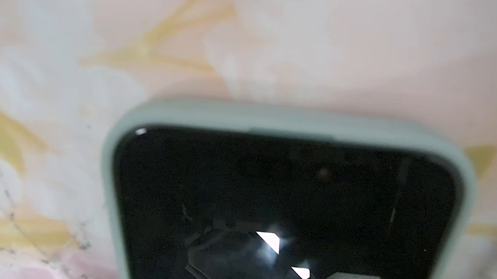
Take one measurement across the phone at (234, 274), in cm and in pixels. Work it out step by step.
True size ≈ 8.0 cm
Edge pixels: (120, 274), (441, 274)
Apparent size = 441 - 120 = 321 px
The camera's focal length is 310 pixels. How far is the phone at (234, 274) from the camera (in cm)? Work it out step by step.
Distance from the camera = focal length * true size / apparent size = 310 * 8.0 / 321 = 7.7 cm
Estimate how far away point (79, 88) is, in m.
0.066
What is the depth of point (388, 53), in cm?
6.0
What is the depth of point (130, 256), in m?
0.077
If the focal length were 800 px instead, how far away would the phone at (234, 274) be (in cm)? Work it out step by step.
Distance from the camera = focal length * true size / apparent size = 800 * 8.0 / 321 = 19.9 cm
